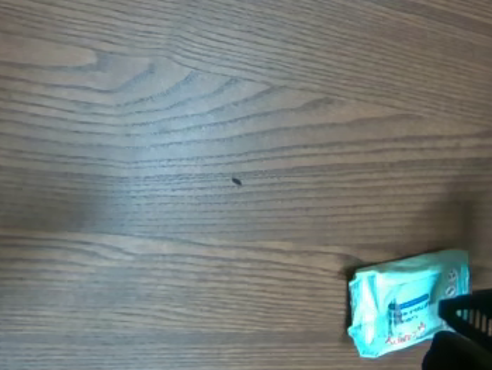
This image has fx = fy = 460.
Tell me which way, left or right, the TCP should go for the crinkly green-and-blue plastic packet.

Right.

Compute the distance along the gripper's forward axis from the finger tips to the crinkly green-and-blue plastic packet.

~23.9 cm.

